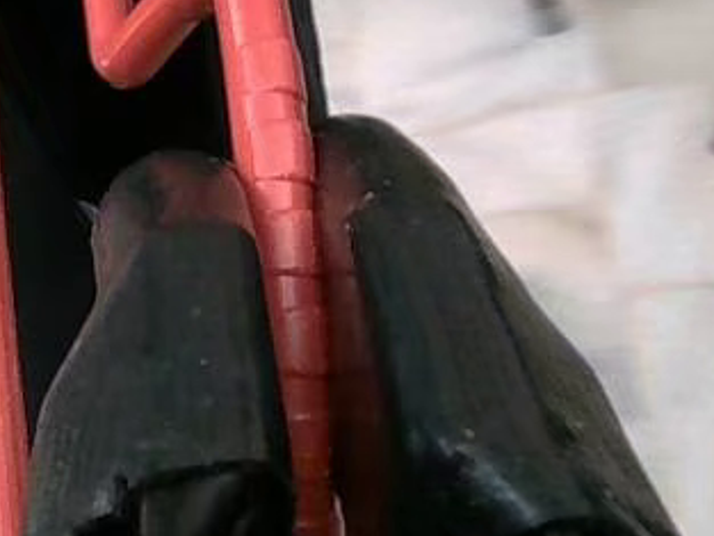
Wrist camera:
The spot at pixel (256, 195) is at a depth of 3.1 inches.
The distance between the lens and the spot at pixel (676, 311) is 36.9 inches.
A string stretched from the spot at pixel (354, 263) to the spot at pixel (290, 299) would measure 0.4 inches.
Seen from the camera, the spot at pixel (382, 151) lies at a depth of 3.1 inches.
